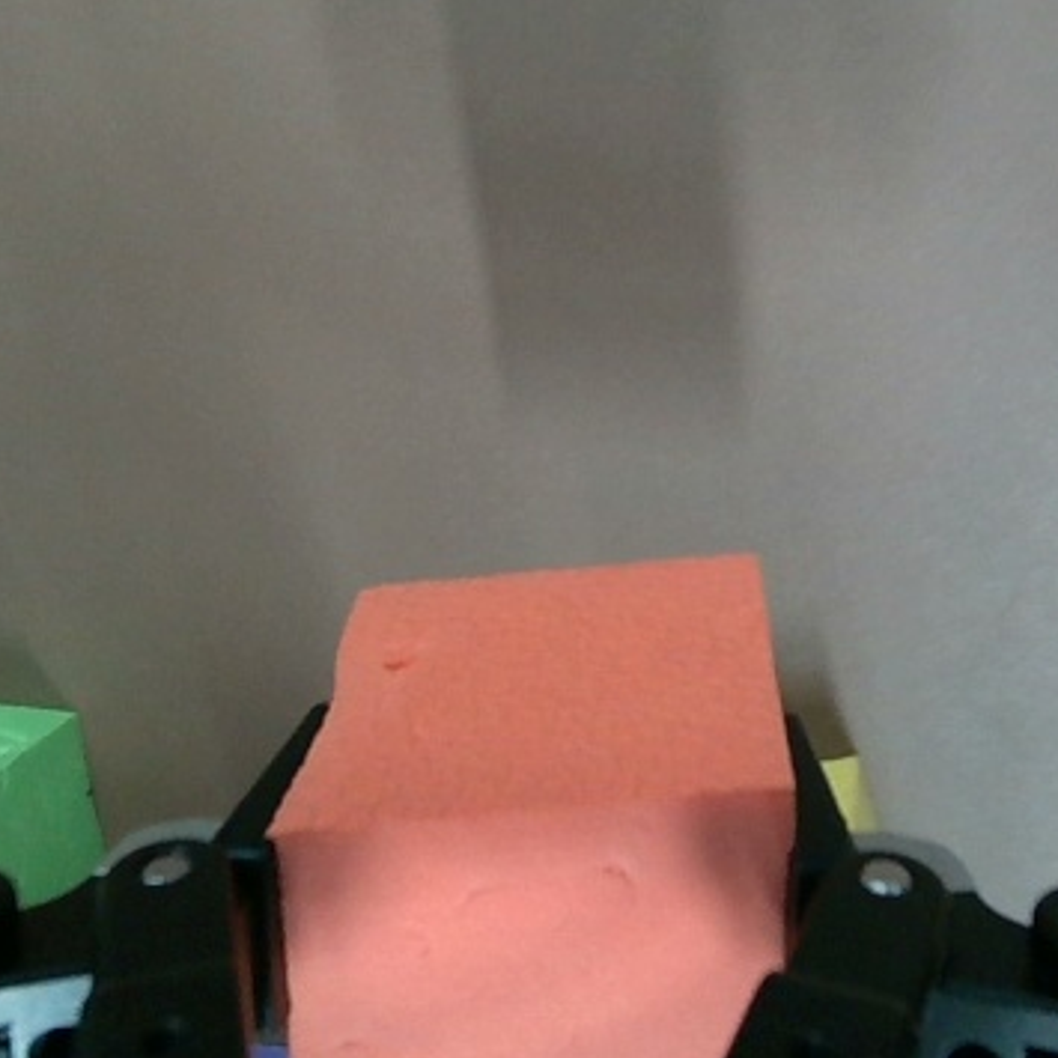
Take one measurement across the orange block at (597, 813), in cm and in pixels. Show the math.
True size ≈ 5.6 cm
Opposite edges: (278, 813), (791, 813)
Apparent size = 791 − 278 = 513 px
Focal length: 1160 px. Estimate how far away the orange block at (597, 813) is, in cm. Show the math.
Distance = focal length × true size / apparent size = 1160 × 5.6 / 513 = 12.7 cm
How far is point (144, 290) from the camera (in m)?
0.32
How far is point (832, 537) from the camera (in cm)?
29.7
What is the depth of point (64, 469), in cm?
34.5
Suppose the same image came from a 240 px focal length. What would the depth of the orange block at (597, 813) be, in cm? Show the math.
Distance = focal length × true size / apparent size = 240 × 5.6 / 513 = 2.6 cm
